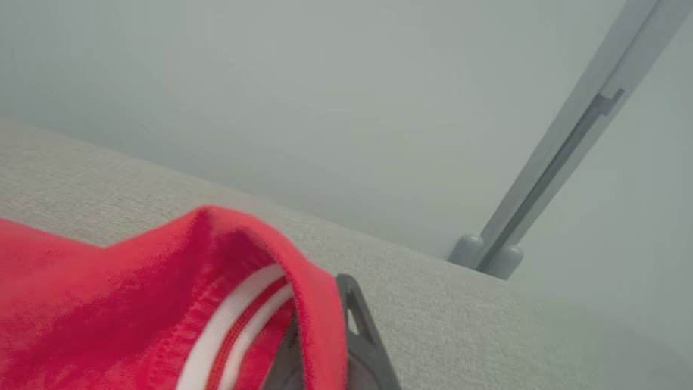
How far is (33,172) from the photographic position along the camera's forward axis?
0.834ft

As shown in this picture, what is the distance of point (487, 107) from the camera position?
0.411m

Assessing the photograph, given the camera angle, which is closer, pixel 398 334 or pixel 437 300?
pixel 398 334

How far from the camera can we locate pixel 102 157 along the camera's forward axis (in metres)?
0.296

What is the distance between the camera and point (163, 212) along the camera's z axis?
10.05 inches

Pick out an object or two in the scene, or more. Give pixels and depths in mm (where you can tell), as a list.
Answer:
- red garment (30, 307)
- grey cushion (523, 375): 226 mm

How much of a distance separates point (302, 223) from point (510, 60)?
0.842 feet

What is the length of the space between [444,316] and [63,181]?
28.4 cm

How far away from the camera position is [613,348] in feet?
0.901

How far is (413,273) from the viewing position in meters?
0.280

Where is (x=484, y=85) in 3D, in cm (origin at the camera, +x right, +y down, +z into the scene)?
(13.7, -10.7, 40.0)

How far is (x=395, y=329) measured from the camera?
226 mm

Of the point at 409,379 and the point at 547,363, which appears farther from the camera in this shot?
the point at 547,363

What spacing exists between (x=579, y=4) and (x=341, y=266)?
0.305 m

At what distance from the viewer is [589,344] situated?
27.0 centimetres

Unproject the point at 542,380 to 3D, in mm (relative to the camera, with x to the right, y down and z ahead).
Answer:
(125, 117, 226)

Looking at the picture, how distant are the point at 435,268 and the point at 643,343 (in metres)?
0.179
